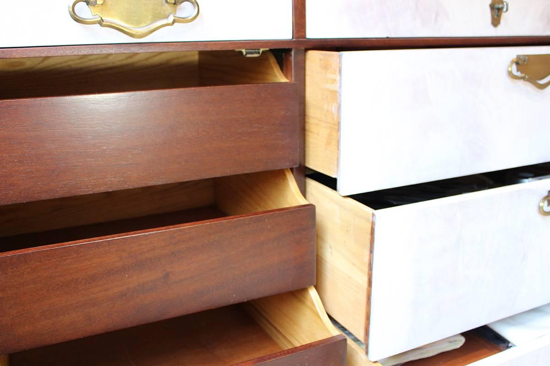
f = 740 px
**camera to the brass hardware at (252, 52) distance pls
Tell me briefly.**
Around 1001 millimetres.

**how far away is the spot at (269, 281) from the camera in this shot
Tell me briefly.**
Somewhere near 998 millimetres.

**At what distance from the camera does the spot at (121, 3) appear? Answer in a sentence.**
It's about 886 millimetres away.

